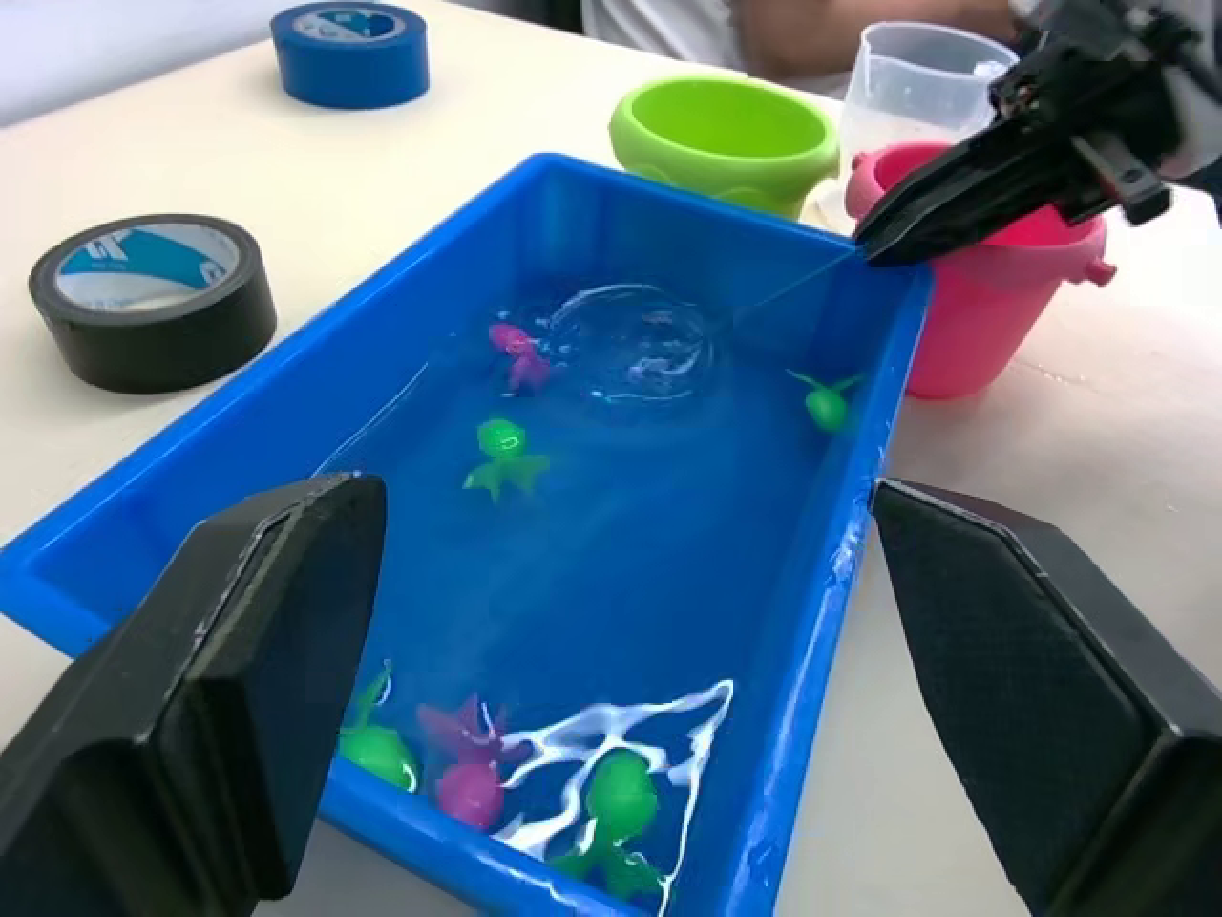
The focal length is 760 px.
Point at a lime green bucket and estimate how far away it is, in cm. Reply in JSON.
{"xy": [739, 142], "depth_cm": 41.7}
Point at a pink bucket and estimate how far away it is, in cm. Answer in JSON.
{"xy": [995, 285], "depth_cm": 30.0}
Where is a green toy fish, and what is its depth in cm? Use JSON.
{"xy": [503, 440], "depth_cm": 29.7}
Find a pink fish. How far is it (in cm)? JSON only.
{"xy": [531, 371], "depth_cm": 33.4}
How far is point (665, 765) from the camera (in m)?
0.211
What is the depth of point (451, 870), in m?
0.132
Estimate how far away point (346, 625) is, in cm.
8.0
